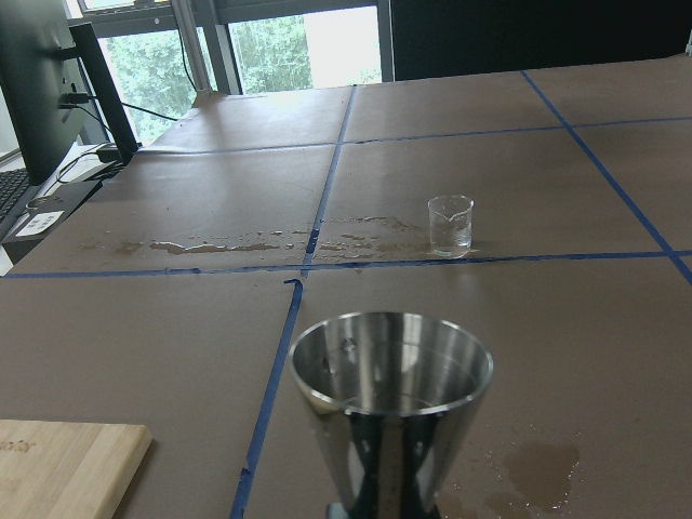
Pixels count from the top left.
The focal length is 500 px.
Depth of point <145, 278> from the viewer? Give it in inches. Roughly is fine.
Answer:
I'd estimate 24in.
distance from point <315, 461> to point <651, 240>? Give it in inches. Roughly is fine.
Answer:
17in
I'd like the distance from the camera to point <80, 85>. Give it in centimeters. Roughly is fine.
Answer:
104cm, roughly.
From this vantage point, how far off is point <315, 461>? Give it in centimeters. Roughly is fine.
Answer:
37cm.
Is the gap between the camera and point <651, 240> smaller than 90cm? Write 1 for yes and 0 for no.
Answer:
1
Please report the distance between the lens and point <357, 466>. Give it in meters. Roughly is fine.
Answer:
0.19m.
